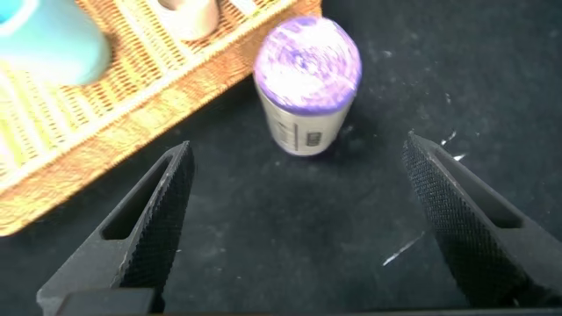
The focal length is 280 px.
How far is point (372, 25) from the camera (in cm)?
29.8
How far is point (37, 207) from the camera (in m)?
0.255
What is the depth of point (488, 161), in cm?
26.3
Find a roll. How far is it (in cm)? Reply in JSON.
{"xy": [307, 86], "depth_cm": 16.3}
